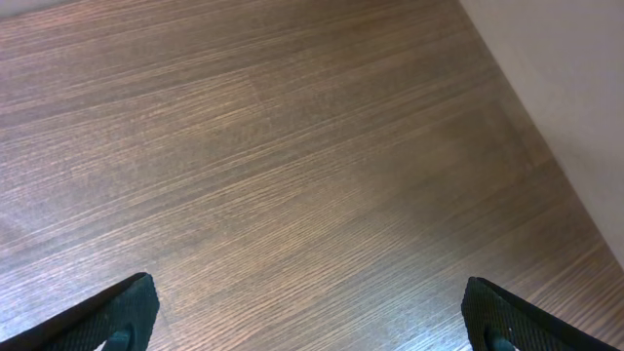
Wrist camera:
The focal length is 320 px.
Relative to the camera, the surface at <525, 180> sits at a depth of 39.2 centimetres.
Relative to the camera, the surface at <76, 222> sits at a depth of 28.5 centimetres.
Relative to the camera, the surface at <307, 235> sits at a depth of 32.4 centimetres.
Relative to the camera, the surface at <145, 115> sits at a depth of 31.9 centimetres.
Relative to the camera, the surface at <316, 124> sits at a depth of 35.4 centimetres.
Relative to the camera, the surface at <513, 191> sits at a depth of 38.4 centimetres.
